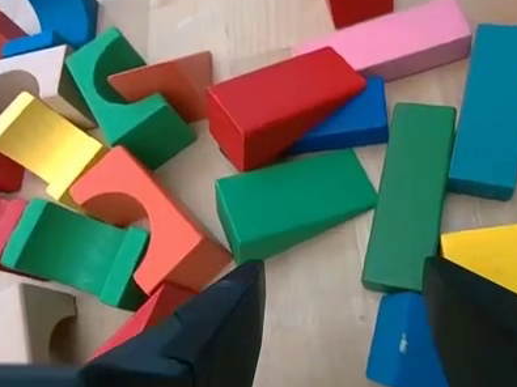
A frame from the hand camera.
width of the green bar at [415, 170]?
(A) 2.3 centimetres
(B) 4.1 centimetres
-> A
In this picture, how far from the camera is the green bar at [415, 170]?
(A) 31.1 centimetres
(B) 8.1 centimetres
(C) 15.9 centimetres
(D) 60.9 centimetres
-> C
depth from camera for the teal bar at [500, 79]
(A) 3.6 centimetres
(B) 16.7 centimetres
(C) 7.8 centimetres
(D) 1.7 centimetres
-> B
